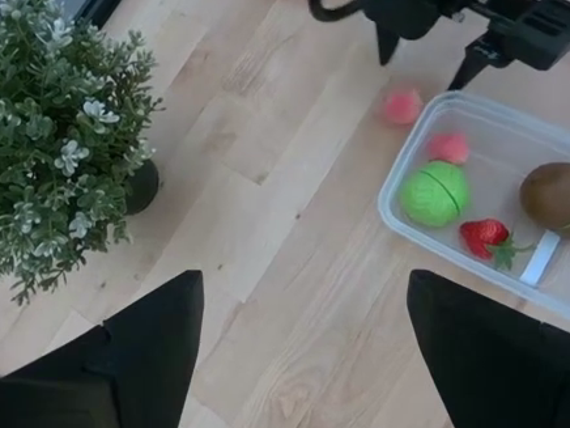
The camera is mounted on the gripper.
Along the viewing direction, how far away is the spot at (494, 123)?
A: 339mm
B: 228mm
A

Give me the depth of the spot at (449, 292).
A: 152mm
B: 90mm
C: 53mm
B

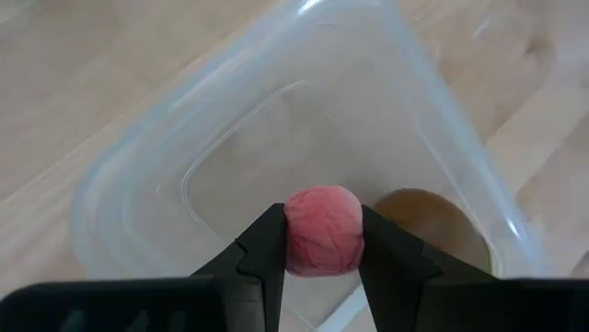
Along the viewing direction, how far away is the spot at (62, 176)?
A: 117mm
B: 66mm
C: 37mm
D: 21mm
A

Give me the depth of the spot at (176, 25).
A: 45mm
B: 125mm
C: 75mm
B

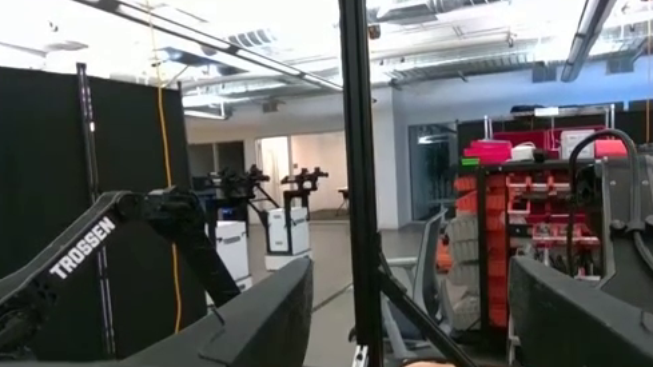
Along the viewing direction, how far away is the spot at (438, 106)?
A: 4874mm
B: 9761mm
A

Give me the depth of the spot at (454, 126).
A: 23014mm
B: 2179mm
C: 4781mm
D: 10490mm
C

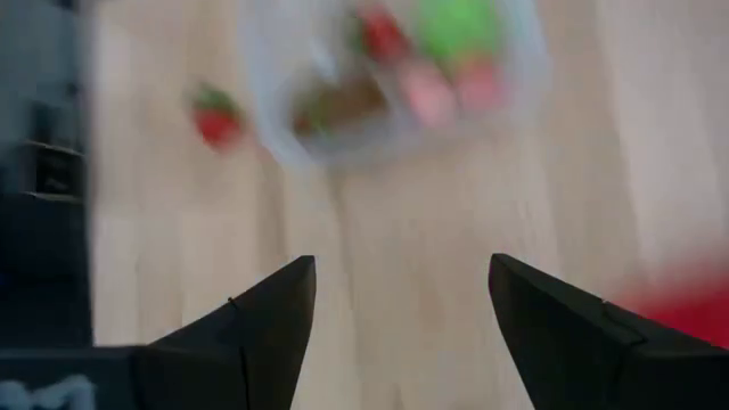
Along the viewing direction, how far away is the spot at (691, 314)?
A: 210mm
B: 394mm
A

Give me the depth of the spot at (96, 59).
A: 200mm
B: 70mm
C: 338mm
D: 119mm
C

